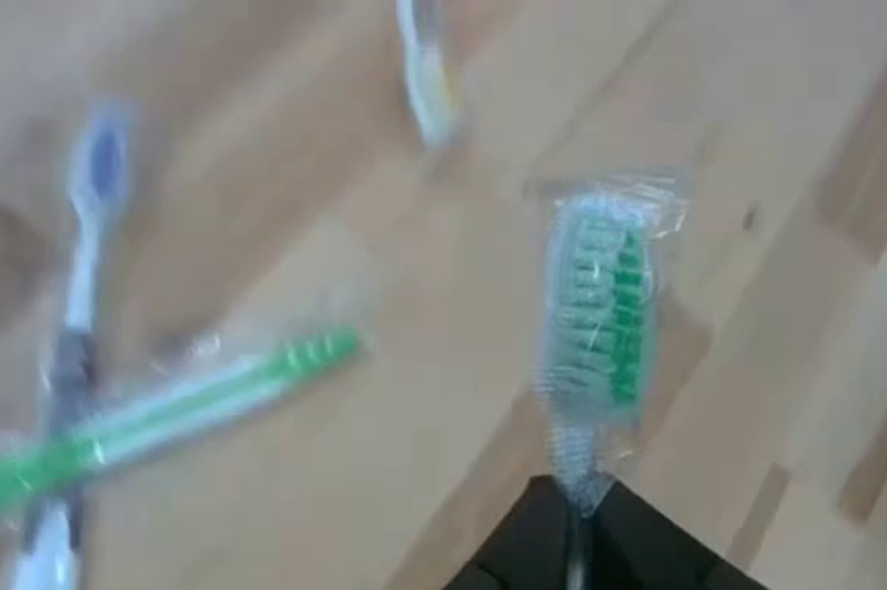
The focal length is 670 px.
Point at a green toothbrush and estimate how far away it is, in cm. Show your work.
Pixel: (192, 405)
Edges: (93, 415), (114, 466)
Size in the image = sqrt((114 - 93)**2 + (466 - 415)**2) = 55 px
Actual size ~ 1.6 cm
Distance from the camera = focal length * actual size / size in the image = 670 * 1.6 / 55 = 19.5 cm
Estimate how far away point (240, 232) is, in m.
0.209
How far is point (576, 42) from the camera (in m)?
0.257
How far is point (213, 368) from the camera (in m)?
0.198
